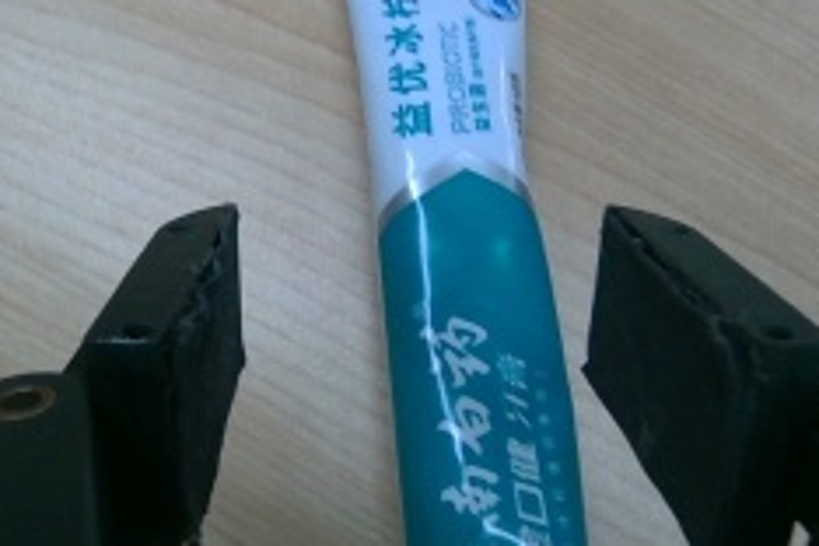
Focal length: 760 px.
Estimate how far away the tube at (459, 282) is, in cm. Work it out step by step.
Physical span ≈ 3.3 cm
Edge pixels: (381, 290), (549, 274)
Apparent span = √((549 - 381)² + (290 - 274)²) = 169 px
Distance = focal length · physical span / apparent span = 760 · 3.3 / 169 = 14.8 cm
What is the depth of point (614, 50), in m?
0.185
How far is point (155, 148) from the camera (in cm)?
17.3
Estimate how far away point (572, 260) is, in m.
0.168
